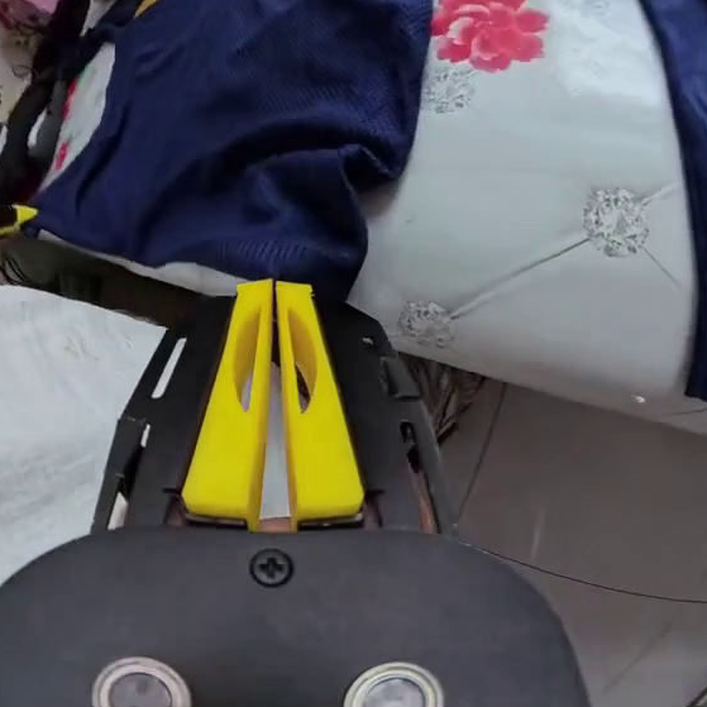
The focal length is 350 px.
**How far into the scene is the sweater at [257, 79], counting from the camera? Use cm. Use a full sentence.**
The scene depth at the sweater at [257, 79] is 23.4 cm.

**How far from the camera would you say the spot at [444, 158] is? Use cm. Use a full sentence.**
The camera is separated from the spot at [444, 158] by 18.6 cm.

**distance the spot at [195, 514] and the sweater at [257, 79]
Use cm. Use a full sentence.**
Going straight from the spot at [195, 514] to the sweater at [257, 79] covers 31.8 cm.

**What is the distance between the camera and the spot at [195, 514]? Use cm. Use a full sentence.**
The depth of the spot at [195, 514] is 6.0 cm.

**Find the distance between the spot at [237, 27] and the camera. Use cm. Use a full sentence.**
Relative to the camera, the spot at [237, 27] sits at a depth of 24.4 cm.

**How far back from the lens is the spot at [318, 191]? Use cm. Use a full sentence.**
Along the camera's viewing axis, the spot at [318, 191] is 20.7 cm out.

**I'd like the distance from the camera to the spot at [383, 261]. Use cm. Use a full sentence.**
In camera coordinates, the spot at [383, 261] has a depth of 21.5 cm.

